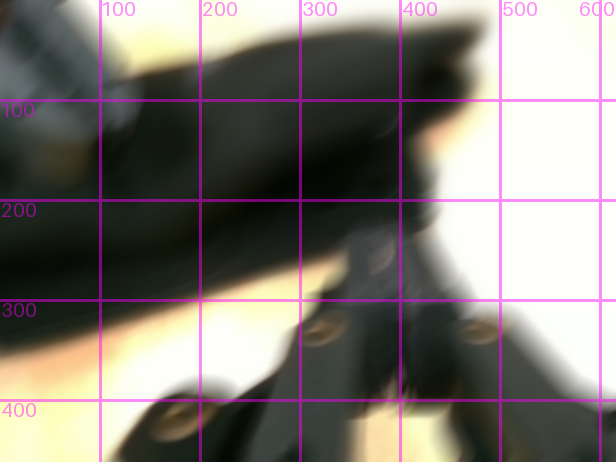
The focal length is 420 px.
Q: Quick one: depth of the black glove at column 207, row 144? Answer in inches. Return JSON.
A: {"answer_in": 5.6}
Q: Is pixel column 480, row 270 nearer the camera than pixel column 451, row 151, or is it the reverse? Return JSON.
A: {"answer": "pixel column 480, row 270"}
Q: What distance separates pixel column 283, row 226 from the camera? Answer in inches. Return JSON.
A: {"answer_in": 5.9}
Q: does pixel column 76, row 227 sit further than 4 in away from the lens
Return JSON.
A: {"answer": true}
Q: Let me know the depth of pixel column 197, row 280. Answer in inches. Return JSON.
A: {"answer_in": 5.8}
